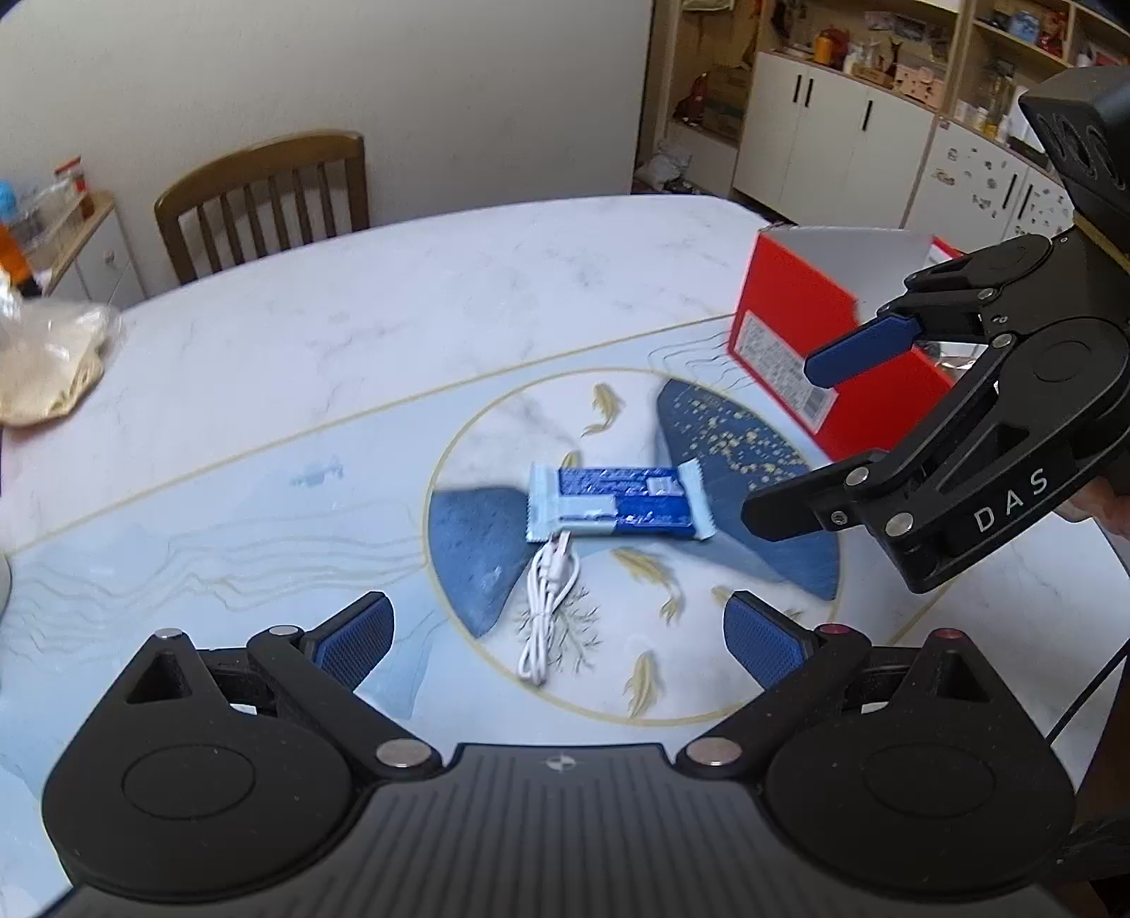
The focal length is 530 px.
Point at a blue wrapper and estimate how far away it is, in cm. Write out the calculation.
Position in the image: (586, 501)
Opposite edges: (528, 502), (705, 499)
Apparent size = sqrt((705 - 528)^2 + (502 - 499)^2) = 177 px
True size ≈ 9.9 cm
Distance = focal length * true size / apparent size = 530 * 9.9 / 177 = 29.6 cm
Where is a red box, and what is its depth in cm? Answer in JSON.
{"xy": [813, 282], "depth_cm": 29.7}
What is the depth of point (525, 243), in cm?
50.7
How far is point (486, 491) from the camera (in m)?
0.30
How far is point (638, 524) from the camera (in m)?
0.28
